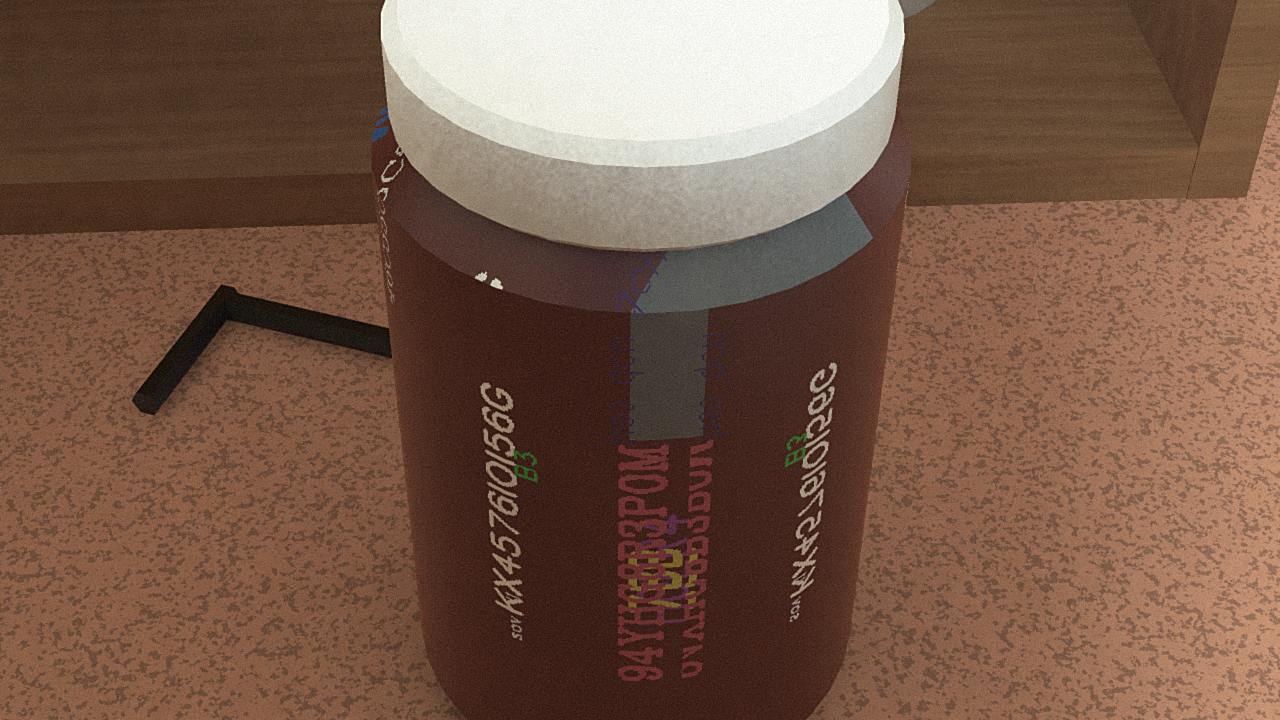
<question>closer to camera: the jar located at column 639, row 341 or the spot at column 495, row 611?</question>
<answer>The jar located at column 639, row 341.</answer>
<question>What's the depth to the spot at column 767, row 565? A rough figure will do. Say it as you would aloud.</question>
<answer>Twenty-four centimetres.</answer>
<question>What's the straight distance from the jar located at column 639, row 341 over to the spot at column 652, row 530? A rough figure will do. Say it as you would aloud.</question>
<answer>Three centimetres.</answer>
